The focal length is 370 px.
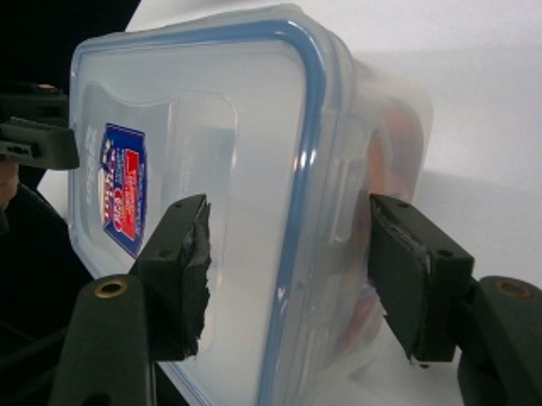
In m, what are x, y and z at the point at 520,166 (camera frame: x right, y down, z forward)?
(0.096, -0.014, 0.145)

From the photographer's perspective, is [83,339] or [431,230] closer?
[83,339]

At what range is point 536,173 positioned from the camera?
141mm

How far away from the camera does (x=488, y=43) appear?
0.170m

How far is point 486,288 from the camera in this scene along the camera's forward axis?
2.55 inches

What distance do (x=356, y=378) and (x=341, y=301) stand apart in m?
0.074

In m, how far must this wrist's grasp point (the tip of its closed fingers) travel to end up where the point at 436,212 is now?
0.080

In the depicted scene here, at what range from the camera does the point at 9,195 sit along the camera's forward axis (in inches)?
10.16

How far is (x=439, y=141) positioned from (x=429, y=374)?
9.8 centimetres

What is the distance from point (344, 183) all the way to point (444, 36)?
0.146 metres

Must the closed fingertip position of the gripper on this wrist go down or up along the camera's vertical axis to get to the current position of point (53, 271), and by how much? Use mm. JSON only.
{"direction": "down", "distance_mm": 81}

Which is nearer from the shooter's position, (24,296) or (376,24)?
(376,24)

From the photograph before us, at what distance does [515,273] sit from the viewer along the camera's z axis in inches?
5.31

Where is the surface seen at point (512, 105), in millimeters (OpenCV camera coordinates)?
(99, -40, 155)

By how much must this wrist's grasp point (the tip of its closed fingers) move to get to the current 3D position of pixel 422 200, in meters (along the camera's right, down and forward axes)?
(0.062, -0.008, 0.051)

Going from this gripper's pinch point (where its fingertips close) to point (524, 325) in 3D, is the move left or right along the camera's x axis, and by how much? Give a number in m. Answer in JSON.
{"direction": "right", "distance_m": 0.034}

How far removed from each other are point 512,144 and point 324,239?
0.113 meters

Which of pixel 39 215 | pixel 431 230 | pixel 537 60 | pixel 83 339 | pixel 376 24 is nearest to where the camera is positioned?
pixel 83 339

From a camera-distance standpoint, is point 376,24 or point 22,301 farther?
point 22,301

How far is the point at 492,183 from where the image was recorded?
149 millimetres

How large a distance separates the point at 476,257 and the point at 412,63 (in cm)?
10.4

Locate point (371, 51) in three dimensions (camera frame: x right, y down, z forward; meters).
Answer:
(0.057, -0.086, 0.210)

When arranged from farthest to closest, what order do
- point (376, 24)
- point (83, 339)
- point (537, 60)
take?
point (376, 24) > point (537, 60) > point (83, 339)

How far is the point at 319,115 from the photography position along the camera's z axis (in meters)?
0.072

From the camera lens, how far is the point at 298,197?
0.252 feet

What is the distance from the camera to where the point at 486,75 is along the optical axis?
0.542 ft

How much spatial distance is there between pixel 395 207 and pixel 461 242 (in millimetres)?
76
